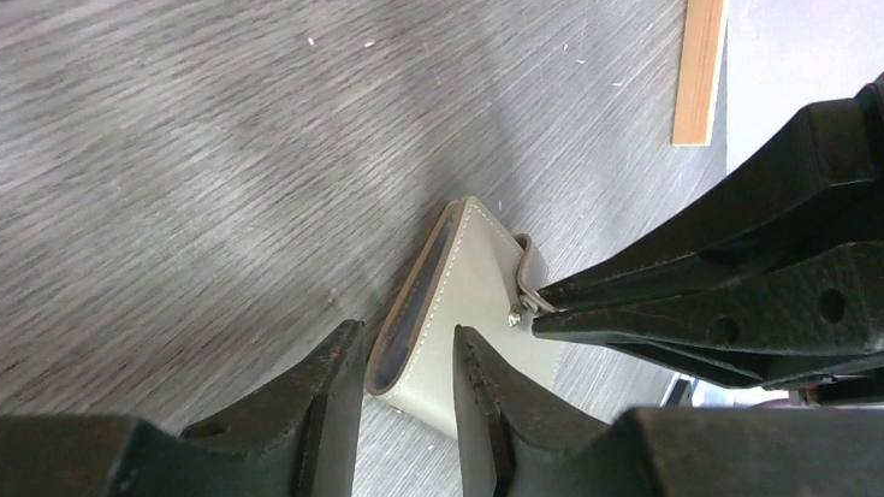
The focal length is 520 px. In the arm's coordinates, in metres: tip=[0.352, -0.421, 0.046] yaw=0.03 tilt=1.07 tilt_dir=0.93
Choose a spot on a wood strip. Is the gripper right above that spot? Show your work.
Wood strip: pixel (689, 134)
Spot straight below the gripper: (350, 321)
Offset right in the picture ≈ 0.304 m
Offset up in the picture ≈ 0.089 m
Picture right, in the arm's axes = (cos(yaw), sin(yaw)) = (cos(0.03), sin(0.03)) = (1.000, 0.030)
Picture up, in the arm's axes = (-sin(yaw), cos(yaw)) = (-0.030, 1.000)
Move = offset right × picture right + offset up × picture up = 0.304 × (1.000, 0.030) + 0.089 × (-0.030, 1.000) = (0.301, 0.098) m
Target = tip + move = (0.352, -0.421) + (0.301, 0.098) = (0.653, -0.323) m
Distance to move = √(0.301² + 0.098²) = 0.317 m
Lined up (within 0.02 m)? 0.317 ≥ 0.02, so no
